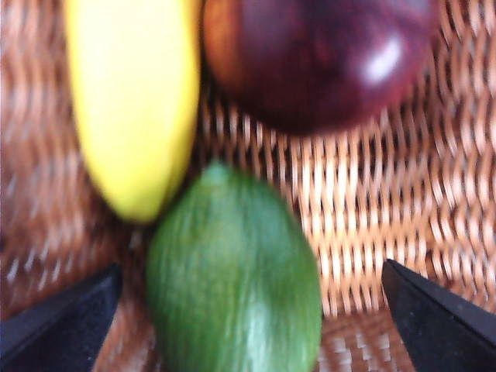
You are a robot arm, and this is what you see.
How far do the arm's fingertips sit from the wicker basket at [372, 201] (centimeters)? 7.0
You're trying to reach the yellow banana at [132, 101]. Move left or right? left
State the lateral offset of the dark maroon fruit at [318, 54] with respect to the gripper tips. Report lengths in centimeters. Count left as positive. -1.5
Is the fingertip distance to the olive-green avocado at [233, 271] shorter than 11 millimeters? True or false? False
